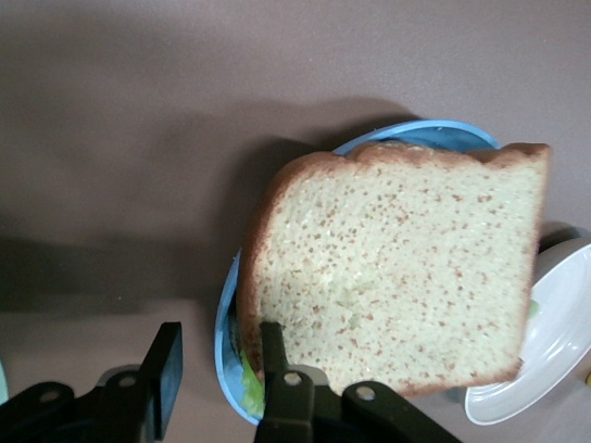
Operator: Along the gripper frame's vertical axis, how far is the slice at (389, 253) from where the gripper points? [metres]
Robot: It's 0.035 m up in the gripper's frame.
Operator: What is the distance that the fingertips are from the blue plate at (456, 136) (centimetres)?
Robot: Looks like 15.4 cm.
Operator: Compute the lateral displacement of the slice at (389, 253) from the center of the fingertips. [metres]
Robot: Approximately 0.067 m to the right.
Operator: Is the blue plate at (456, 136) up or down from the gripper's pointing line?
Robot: The gripper should go up.
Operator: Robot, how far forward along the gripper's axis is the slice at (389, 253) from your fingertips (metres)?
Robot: 0.007 m along the approach axis.
